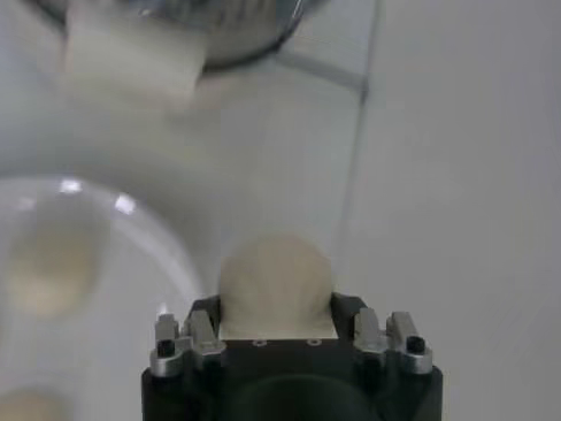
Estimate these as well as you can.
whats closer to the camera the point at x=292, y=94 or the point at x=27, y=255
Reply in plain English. The point at x=27, y=255, I think.
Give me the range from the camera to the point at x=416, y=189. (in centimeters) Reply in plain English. I'd estimate 61.0 cm.
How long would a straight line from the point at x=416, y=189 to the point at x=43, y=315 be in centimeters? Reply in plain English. Just about 53.2 cm.
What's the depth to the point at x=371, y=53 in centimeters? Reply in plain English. Estimated at 59.0 cm.
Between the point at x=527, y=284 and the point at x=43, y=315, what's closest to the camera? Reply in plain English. The point at x=43, y=315 sits closer.
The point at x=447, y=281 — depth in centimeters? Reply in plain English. About 62.5 cm.
